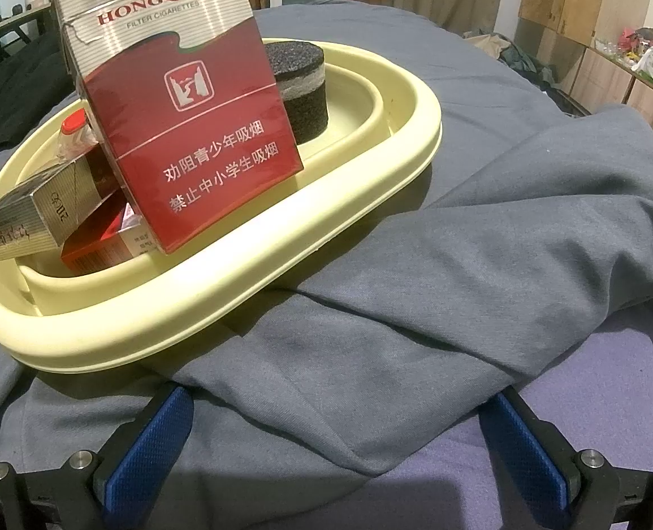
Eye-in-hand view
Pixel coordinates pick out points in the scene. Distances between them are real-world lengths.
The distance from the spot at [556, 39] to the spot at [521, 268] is two hundred ten centimetres.
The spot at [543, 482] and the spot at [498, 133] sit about twenty-four centimetres from each other.
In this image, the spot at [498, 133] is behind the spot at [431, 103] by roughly eight centimetres.
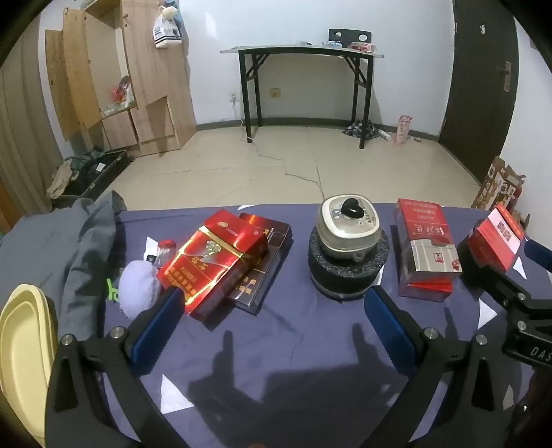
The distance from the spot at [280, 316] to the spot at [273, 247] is seven centimetres.
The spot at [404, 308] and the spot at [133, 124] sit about one hundred ninety-one centimetres from each other.
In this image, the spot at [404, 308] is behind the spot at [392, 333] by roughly eleven centimetres.
